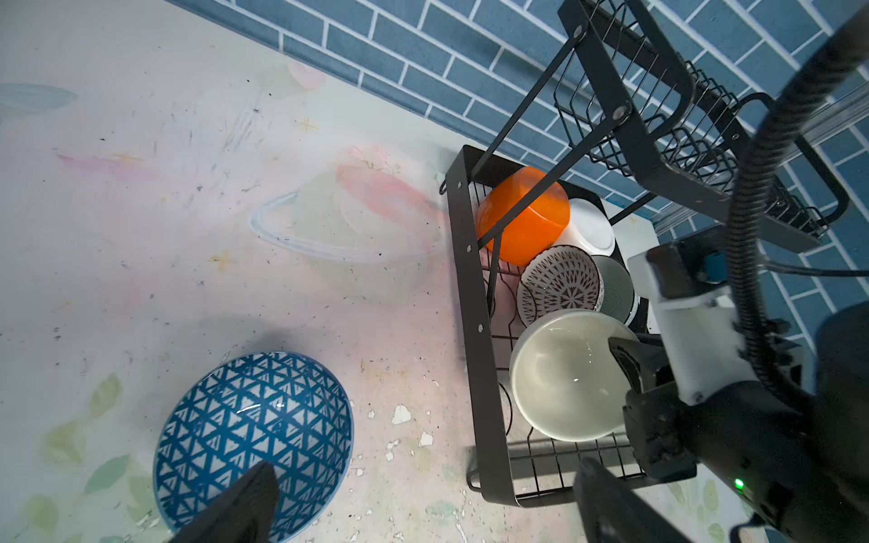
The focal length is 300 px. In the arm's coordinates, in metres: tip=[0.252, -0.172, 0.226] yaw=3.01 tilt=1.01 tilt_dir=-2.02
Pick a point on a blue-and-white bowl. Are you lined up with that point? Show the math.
Blue-and-white bowl: at (267, 408)
Spot straight below the gripper: (331, 458)
Offset right in the picture ≈ -0.048 m
Offset up in the picture ≈ 0.034 m
Picture right, in the arm's axes = (cos(yaw), sin(yaw)) = (cos(3.01), sin(3.01)) = (-0.991, 0.131)
Picture up, in the arm's axes = (-sin(yaw), cos(yaw)) = (-0.131, -0.991)
Move = offset right * picture right + offset up * picture up = -0.048 * (-0.991, 0.131) + 0.034 * (-0.131, -0.991) = (0.043, -0.040) m
New position = tip + move = (0.252, -0.172) + (0.043, -0.040) = (0.295, -0.212) m
Distance to move = sqrt(0.043^2 + (-0.040)^2) = 0.059 m
Lined up (within 0.02 m)? 0.059 >= 0.02, so no
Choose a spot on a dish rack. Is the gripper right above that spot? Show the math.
Dish rack: at (638, 125)
Spot straight below the gripper: (331, 458)
Offset right in the picture ≈ 0.137 m
Offset up in the picture ≈ 0.181 m
Picture right, in the arm's axes = (cos(yaw), sin(yaw)) = (cos(3.01), sin(3.01)) = (-0.991, 0.131)
Picture up, in the arm's axes = (-sin(yaw), cos(yaw)) = (-0.131, -0.991)
Move = offset right * picture right + offset up * picture up = 0.137 * (-0.991, 0.131) + 0.181 * (-0.131, -0.991) = (-0.159, -0.161) m
New position = tip + move = (0.252, -0.172) + (-0.159, -0.161) = (0.093, -0.333) m
Distance to move = sqrt((-0.159)^2 + (-0.161)^2) = 0.226 m
Lined up (within 0.02 m)? 0.226 >= 0.02, so no
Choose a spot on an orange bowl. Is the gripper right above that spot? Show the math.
Orange bowl: at (535, 229)
Spot straight below the gripper: (331, 458)
Offset right in the picture ≈ 0.215 m
Offset up in the picture ≈ 0.237 m
Picture right, in the arm's axes = (cos(yaw), sin(yaw)) = (cos(3.01), sin(3.01)) = (-0.991, 0.131)
Picture up, in the arm's axes = (-sin(yaw), cos(yaw)) = (-0.131, -0.991)
Move = offset right * picture right + offset up * picture up = 0.215 * (-0.991, 0.131) + 0.237 * (-0.131, -0.991) = (-0.244, -0.207) m
New position = tip + move = (0.252, -0.172) + (-0.244, -0.207) = (0.008, -0.379) m
Distance to move = sqrt((-0.244)^2 + (-0.207)^2) = 0.320 m
Lined up (within 0.02 m)? 0.320 >= 0.02, so no
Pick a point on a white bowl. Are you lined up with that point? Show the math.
White bowl: at (568, 381)
Spot straight below the gripper: (331, 458)
Offset right in the picture ≈ 0.185 m
Offset up in the picture ≈ 0.054 m
Picture right, in the arm's axes = (cos(yaw), sin(yaw)) = (cos(3.01), sin(3.01)) = (-0.991, 0.131)
Picture up, in the arm's axes = (-sin(yaw), cos(yaw)) = (-0.131, -0.991)
Move = offset right * picture right + offset up * picture up = 0.185 * (-0.991, 0.131) + 0.054 * (-0.131, -0.991) = (-0.190, -0.029) m
New position = tip + move = (0.252, -0.172) + (-0.190, -0.029) = (0.062, -0.201) m
Distance to move = sqrt((-0.190)^2 + (-0.029)^2) = 0.192 m
Lined up (within 0.02 m)? 0.192 >= 0.02, so no
